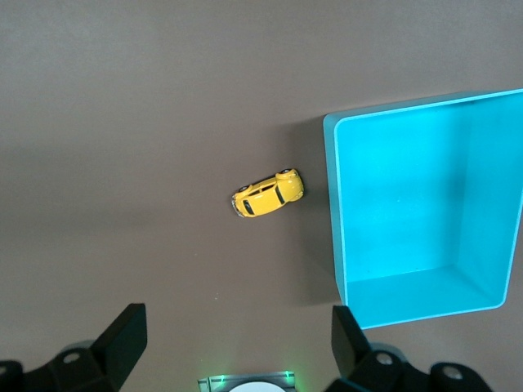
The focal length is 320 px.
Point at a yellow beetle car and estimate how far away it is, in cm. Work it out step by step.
Pixel: (262, 198)
Edge pixels: (233, 208), (301, 181)
Span in pixels = √((301 − 233)² + (208 − 181)²) = 73 px
True span ≈ 11.0 cm
Distance = focal length × true span ÷ span in pixels = 320 × 11.0 ÷ 73 = 48.2 cm
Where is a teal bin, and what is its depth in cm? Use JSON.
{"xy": [426, 171], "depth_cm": 49.6}
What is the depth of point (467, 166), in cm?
49.5
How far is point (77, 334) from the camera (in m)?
0.575
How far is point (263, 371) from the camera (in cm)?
63.8
